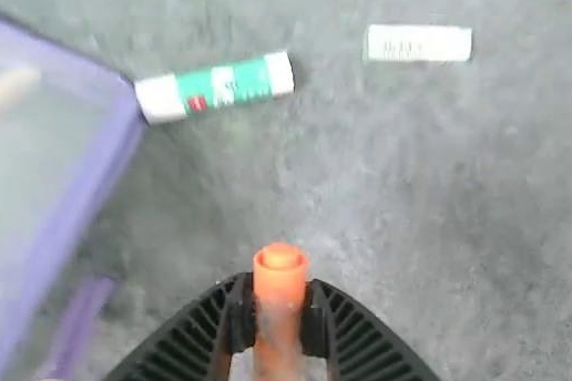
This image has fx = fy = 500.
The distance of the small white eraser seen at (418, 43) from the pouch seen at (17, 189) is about 24.6 cm.
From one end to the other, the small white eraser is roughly 6.9 cm.
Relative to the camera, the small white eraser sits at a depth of 30.9 cm.
